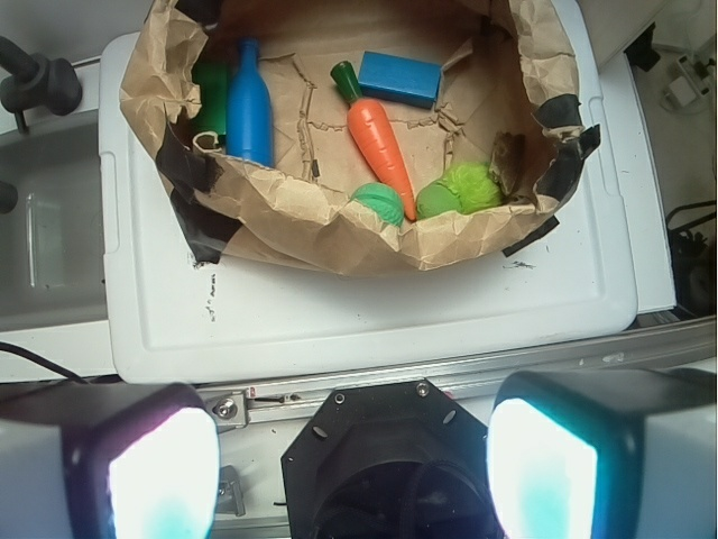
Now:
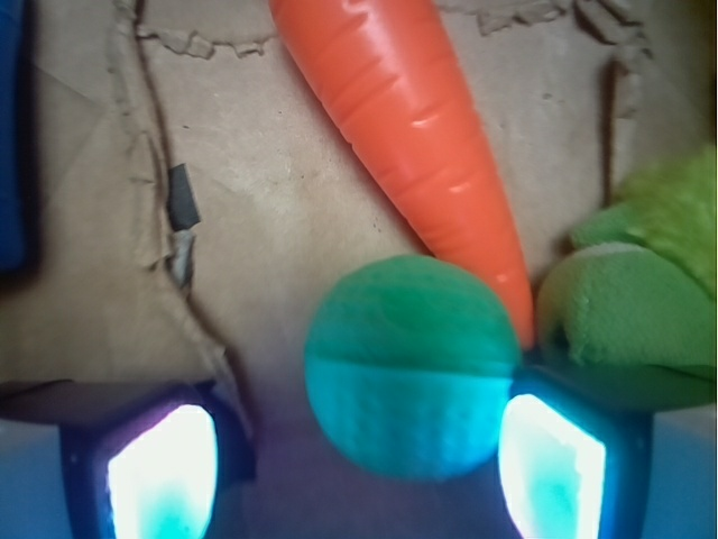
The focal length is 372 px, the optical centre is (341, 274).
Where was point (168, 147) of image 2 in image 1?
[313, 154]
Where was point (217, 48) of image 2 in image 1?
[328, 128]
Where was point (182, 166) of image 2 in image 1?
[316, 160]
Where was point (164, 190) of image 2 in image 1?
[310, 166]
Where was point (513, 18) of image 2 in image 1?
[418, 124]
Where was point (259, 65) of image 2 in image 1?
[340, 134]
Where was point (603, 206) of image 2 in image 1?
[443, 181]
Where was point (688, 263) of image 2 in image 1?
[448, 186]
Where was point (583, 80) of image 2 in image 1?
[439, 143]
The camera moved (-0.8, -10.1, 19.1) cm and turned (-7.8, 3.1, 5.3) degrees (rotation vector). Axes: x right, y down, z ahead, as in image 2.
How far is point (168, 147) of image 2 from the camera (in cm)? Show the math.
Same point in image 1: (313, 154)
Lens distortion: small
With the camera's turn undone = (313, 154) rotated by (7.8, -3.1, -5.3) degrees = (276, 99)
Shift in x = 276 - 168 = 108 px
Pixels from centre = 276 - 341 = -65 px
Depth = (focal length * move right - pixels from centre * move ahead) / shift = (372 * (-0.8) - (-65) * 19.1) / 108 = (-297.6 - (-1241.5)) / 108 = 943.9 / 108 = 8.7 cm
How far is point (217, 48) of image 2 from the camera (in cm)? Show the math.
Same point in image 1: (328, 128)
Lens distortion: too large to triangulate
Estimated depth ~ 8.2 cm
